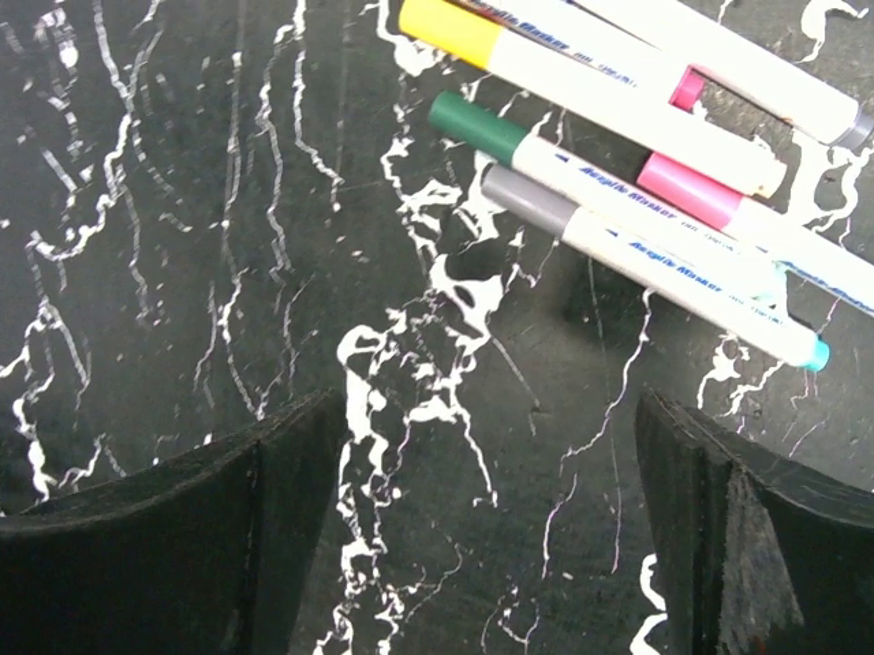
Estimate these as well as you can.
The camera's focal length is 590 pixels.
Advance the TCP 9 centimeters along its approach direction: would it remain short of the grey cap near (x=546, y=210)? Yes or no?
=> no
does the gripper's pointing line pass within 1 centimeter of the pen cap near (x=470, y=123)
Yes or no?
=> no
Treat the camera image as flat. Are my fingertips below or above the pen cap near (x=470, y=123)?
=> below
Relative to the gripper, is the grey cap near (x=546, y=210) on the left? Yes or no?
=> no
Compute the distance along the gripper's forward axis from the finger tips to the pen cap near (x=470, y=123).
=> 3.3 inches
